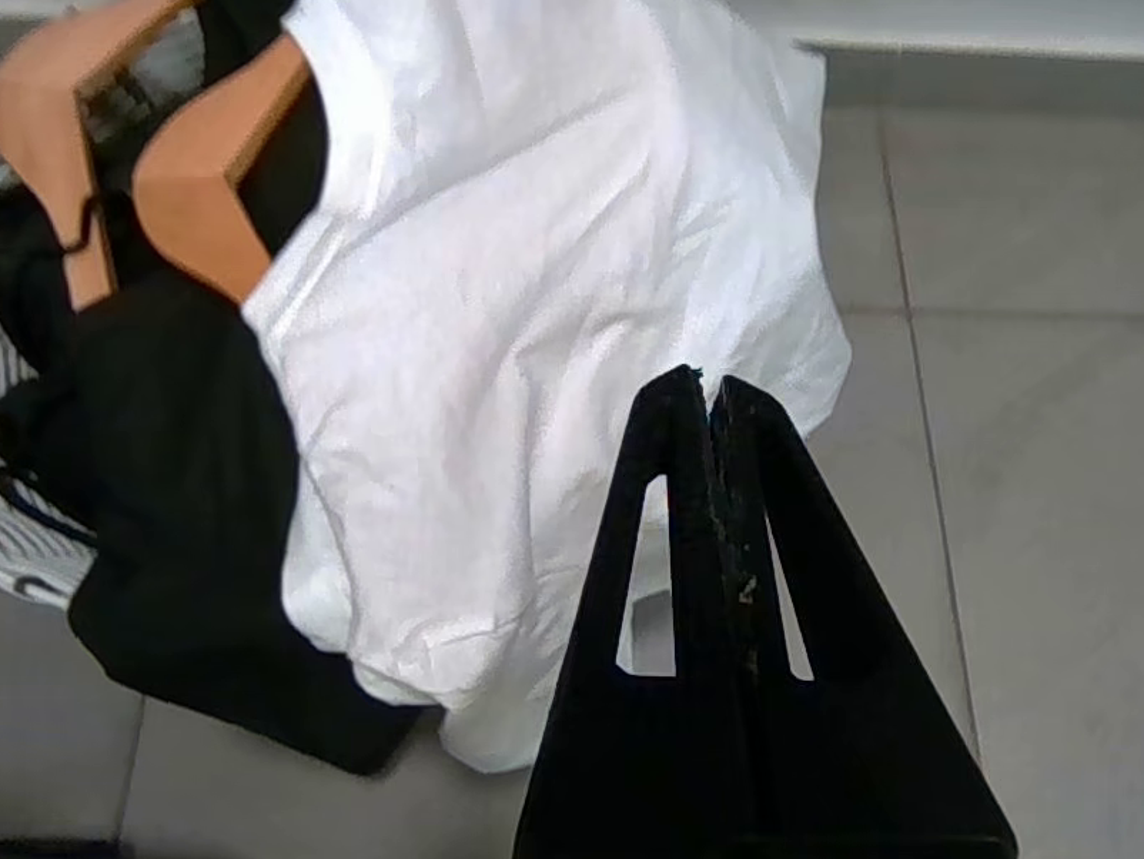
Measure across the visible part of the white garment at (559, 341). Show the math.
True size: about 24.8 cm
Endpoints: (260, 341), (845, 341)
Size in the image = 845 - 260 = 585 px
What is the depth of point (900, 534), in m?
0.73
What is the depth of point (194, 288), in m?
0.41
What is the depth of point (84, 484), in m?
0.42
